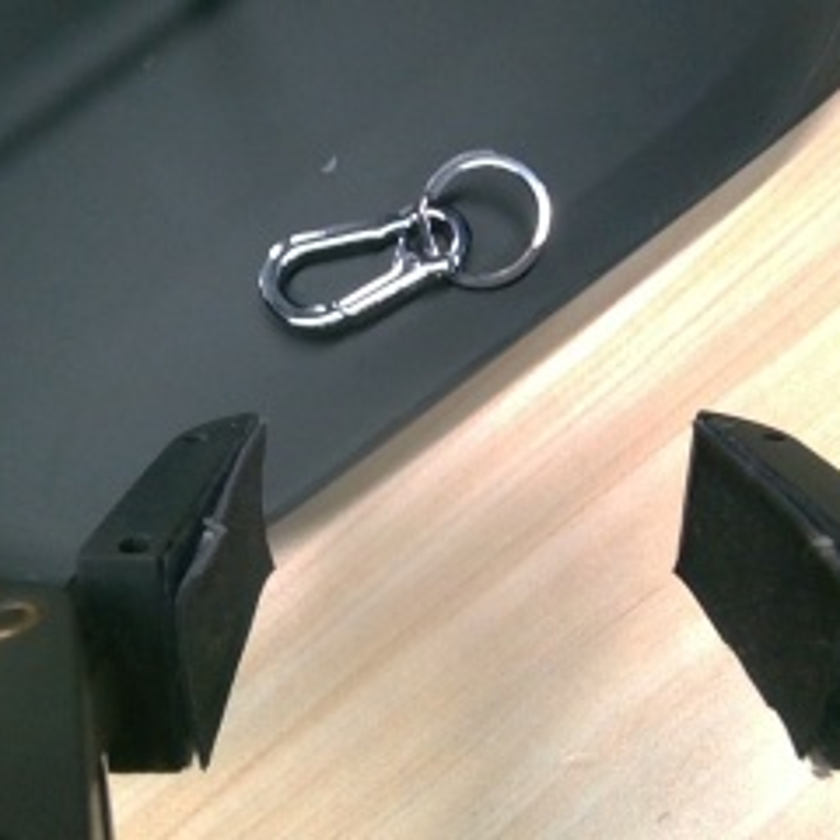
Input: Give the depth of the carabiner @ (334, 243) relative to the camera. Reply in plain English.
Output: From the lens, the carabiner @ (334, 243) is about 17.4 centimeters away.
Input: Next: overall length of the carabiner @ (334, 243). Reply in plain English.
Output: At full length, the carabiner @ (334, 243) measures close to 4.7 centimeters.
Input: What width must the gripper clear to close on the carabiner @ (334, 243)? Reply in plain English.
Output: The carabiner @ (334, 243) is approximately 2.0 centimeters in width.
